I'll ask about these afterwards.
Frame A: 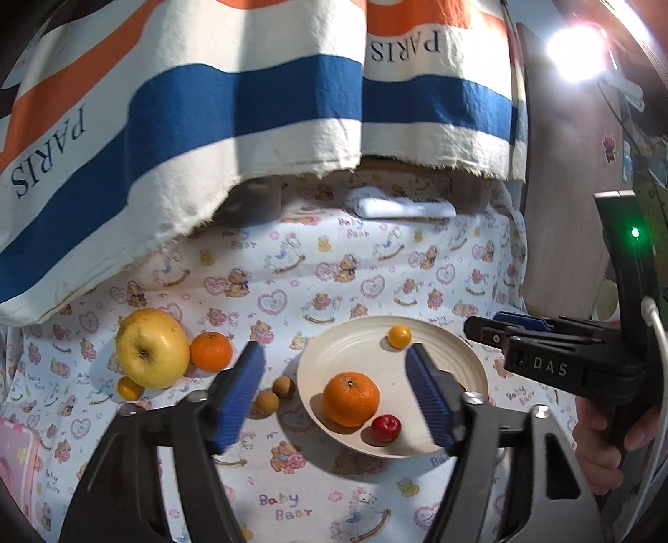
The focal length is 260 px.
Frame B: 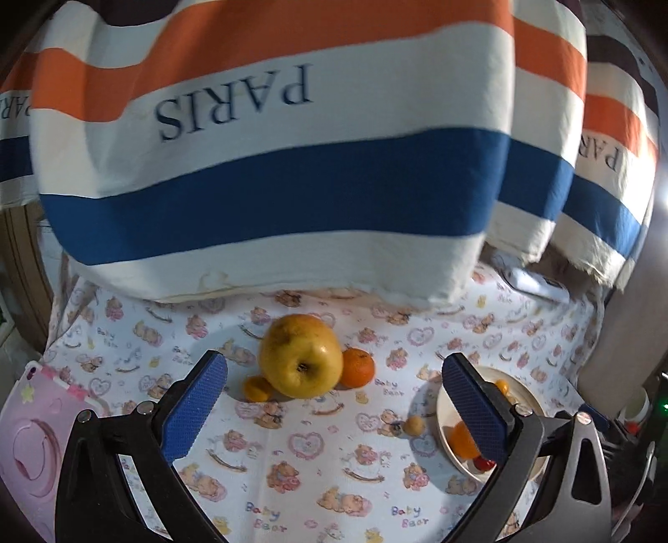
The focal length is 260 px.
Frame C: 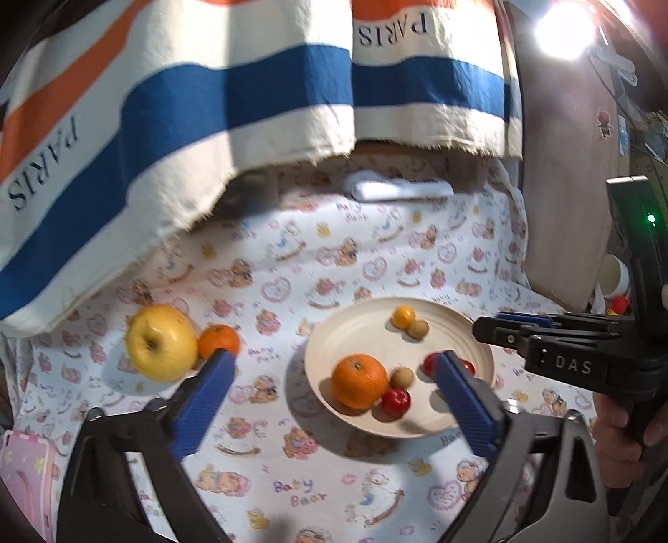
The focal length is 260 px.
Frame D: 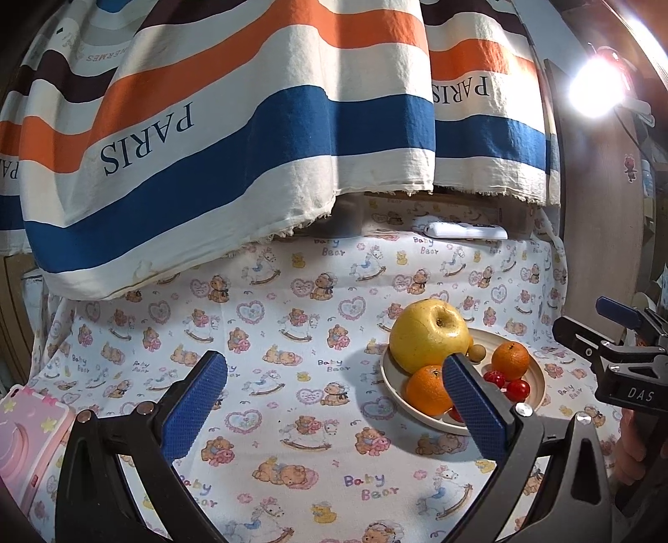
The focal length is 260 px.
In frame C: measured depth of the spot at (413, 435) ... 172 mm
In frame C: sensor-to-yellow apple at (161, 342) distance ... 205 mm
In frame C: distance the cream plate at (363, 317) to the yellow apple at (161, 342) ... 234 mm
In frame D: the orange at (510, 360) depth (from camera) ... 223 mm
